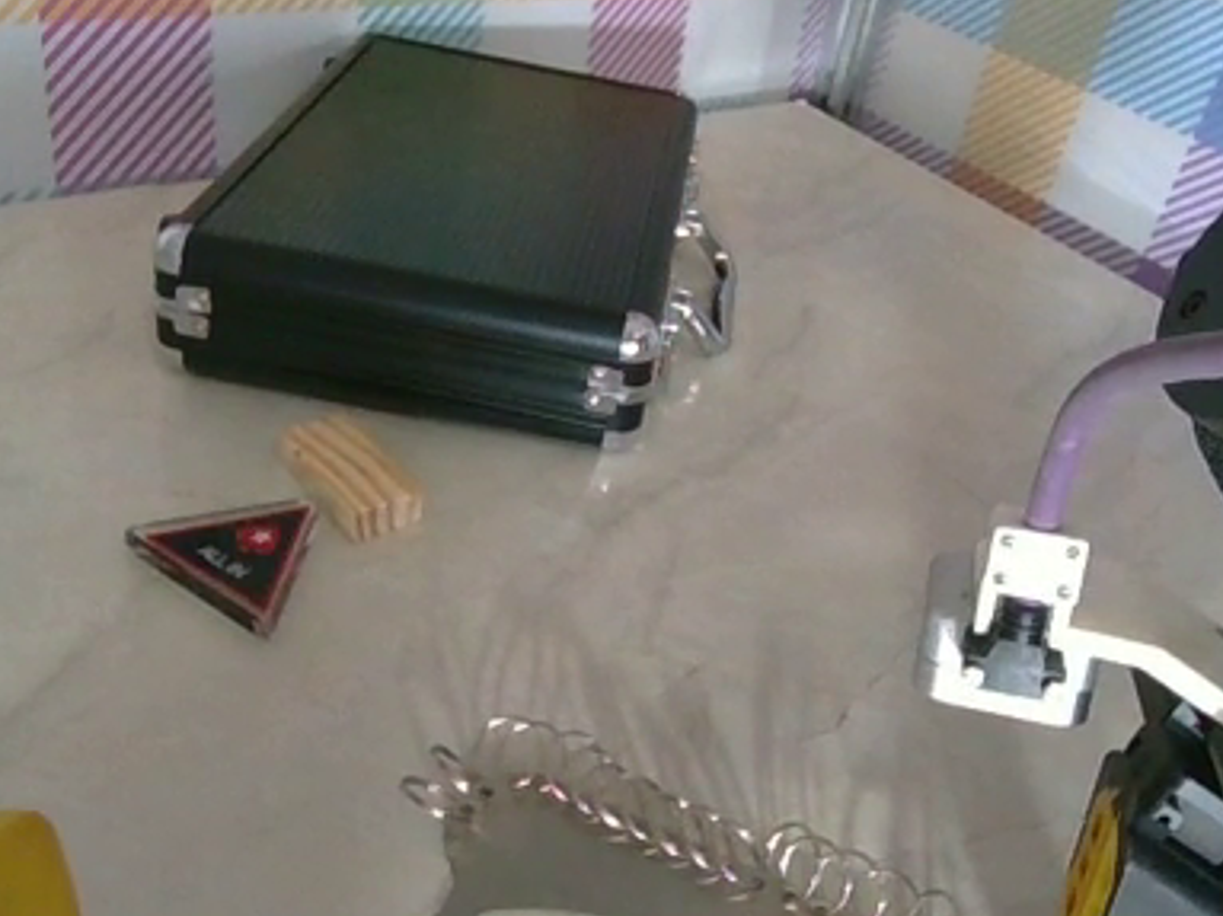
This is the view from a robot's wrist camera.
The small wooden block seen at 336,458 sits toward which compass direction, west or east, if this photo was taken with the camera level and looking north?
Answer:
West.
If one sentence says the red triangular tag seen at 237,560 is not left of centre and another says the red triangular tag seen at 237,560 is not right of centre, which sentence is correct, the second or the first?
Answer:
The second.
